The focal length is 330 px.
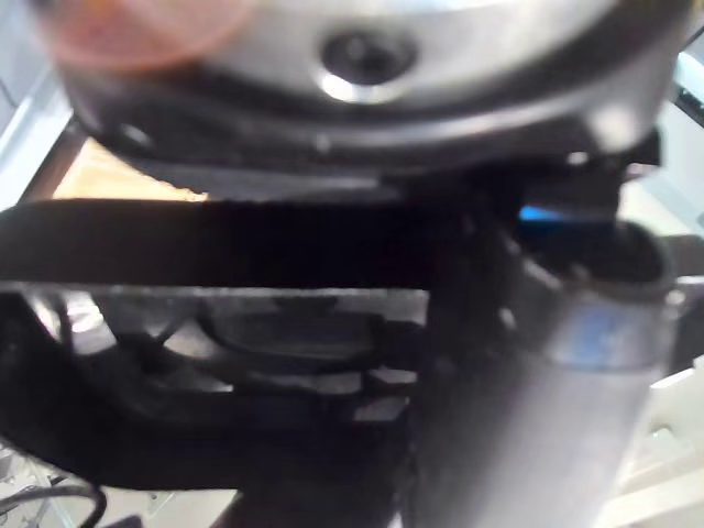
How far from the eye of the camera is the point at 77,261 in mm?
63

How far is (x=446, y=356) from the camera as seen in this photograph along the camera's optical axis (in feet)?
0.21

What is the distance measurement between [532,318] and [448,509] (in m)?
0.05

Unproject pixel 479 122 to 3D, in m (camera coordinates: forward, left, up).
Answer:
(0.047, -0.016, 0.023)

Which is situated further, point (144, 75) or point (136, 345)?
point (136, 345)

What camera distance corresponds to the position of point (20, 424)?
0.290ft

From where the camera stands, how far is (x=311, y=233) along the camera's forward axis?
6.9 centimetres

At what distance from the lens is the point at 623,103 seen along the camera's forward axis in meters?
0.05

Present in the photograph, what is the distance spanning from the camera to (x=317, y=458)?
125mm

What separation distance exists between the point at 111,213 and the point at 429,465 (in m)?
0.08

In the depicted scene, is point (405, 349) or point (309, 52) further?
point (405, 349)

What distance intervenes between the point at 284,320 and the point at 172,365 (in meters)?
0.04

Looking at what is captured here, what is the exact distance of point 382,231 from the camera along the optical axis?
0.07 m

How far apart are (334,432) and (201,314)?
0.229 feet

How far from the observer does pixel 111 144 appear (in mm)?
49

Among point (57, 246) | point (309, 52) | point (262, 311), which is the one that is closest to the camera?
point (309, 52)

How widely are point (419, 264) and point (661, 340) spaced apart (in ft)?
0.13

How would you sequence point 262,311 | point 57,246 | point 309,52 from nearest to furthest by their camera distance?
point 309,52 → point 57,246 → point 262,311

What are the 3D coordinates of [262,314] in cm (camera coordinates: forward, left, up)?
(9.6, 3.1, -1.0)

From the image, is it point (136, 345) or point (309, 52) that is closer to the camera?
point (309, 52)

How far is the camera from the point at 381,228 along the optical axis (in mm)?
69

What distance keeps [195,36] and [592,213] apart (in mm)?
61

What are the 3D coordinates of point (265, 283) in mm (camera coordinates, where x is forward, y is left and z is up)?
(66, 21, 0)
